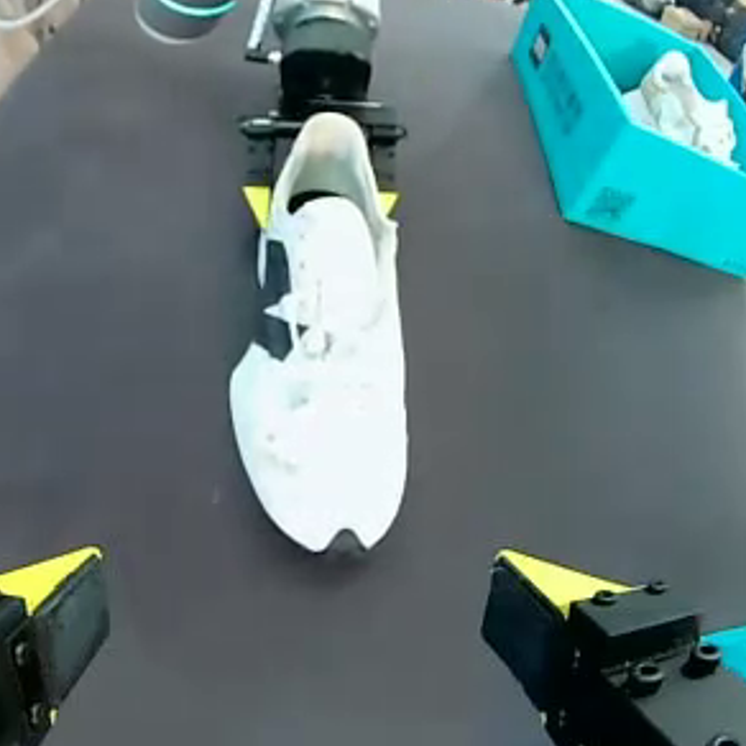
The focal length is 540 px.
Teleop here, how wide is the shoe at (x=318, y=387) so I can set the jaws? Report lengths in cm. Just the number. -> 9.1
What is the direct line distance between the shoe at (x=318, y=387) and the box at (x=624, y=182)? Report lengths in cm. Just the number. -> 37.8
